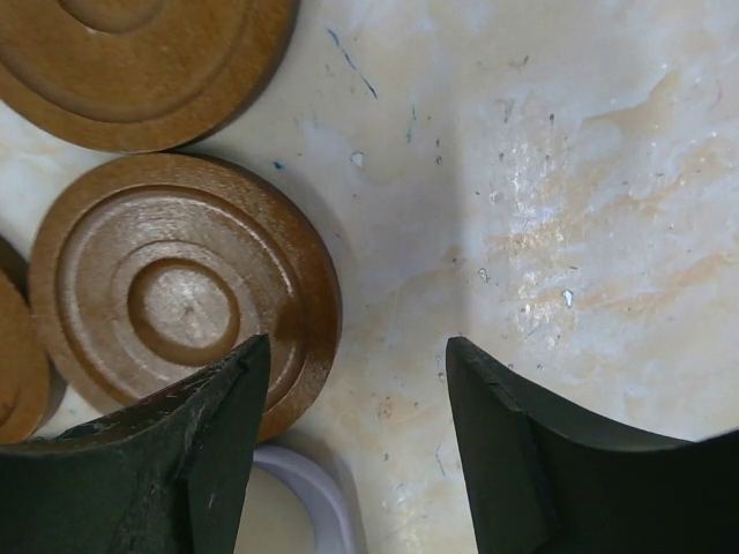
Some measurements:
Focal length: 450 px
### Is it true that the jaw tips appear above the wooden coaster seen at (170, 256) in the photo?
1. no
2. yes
1.

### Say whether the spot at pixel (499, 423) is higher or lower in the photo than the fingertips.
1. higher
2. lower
2.

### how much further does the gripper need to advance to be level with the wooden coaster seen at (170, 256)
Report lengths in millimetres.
24mm

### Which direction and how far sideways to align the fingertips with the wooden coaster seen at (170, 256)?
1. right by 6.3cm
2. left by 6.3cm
2.

